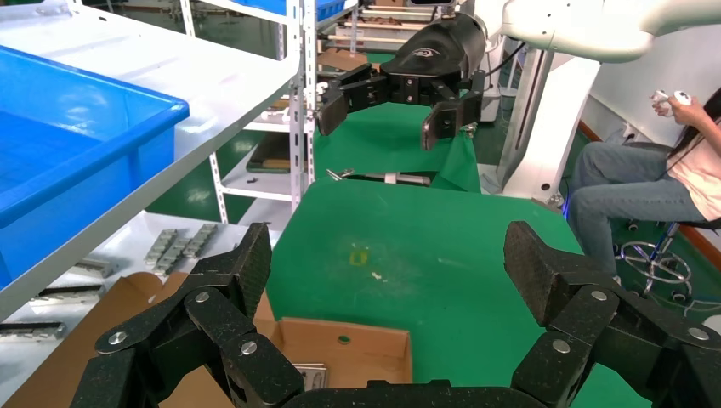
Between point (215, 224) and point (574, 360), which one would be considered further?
point (215, 224)

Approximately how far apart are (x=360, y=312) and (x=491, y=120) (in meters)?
3.50

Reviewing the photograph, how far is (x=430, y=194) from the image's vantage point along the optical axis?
881 millimetres

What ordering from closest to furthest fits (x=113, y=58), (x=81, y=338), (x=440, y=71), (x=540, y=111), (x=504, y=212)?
1. (x=440, y=71)
2. (x=81, y=338)
3. (x=113, y=58)
4. (x=504, y=212)
5. (x=540, y=111)

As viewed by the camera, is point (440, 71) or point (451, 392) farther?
point (440, 71)

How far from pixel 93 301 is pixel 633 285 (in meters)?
2.13

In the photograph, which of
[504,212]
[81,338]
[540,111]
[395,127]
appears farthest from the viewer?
[540,111]

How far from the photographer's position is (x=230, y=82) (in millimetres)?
616

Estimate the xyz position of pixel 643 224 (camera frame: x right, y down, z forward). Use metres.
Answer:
(1.714, 0.099, 2.229)

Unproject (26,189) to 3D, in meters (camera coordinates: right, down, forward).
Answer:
(-0.209, -0.012, 0.229)

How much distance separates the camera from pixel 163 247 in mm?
824

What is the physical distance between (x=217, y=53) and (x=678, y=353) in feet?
2.70

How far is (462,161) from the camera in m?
1.32

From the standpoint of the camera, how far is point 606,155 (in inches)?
69.96

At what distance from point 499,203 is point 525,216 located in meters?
0.07

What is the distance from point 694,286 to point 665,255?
0.21m

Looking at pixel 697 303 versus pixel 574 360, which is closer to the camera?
pixel 574 360

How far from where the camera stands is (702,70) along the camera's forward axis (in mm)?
2188

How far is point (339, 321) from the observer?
0.56 meters

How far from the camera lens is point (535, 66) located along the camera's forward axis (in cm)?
167.0

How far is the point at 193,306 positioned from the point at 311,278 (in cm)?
53.6

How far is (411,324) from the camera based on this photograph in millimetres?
561

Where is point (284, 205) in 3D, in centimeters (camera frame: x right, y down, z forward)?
(-40.5, -1.7, 194.9)
